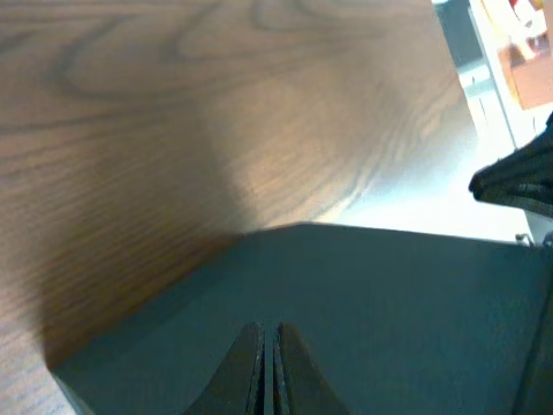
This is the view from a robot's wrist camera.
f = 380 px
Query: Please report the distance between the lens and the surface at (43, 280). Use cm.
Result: 26.1cm
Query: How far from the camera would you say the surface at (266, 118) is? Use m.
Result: 0.431m
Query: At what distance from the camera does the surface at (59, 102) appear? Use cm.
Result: 28.7cm
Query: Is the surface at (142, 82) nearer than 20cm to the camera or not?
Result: no
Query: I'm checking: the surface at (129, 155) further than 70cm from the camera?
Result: no
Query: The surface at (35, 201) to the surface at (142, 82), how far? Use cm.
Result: 14.0cm
